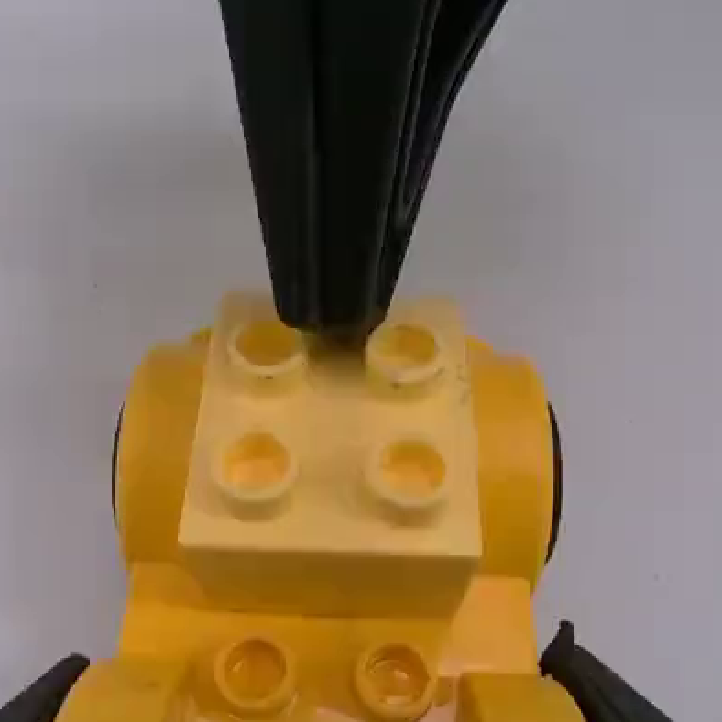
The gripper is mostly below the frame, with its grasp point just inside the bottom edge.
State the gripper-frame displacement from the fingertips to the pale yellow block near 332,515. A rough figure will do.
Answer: 0.00 meters right, 0.03 meters up and 0.01 meters back
